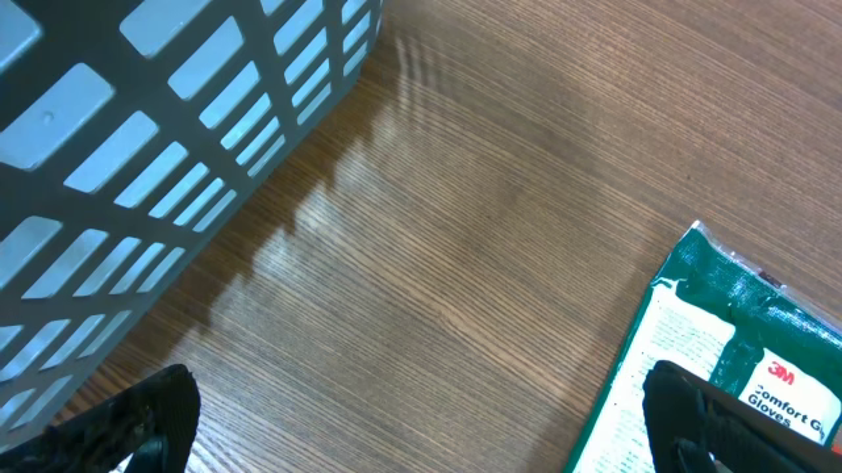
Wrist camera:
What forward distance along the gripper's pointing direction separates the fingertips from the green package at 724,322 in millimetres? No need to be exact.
137 millimetres
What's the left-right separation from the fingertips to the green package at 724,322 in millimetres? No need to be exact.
183 millimetres right
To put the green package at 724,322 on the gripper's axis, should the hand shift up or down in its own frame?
down
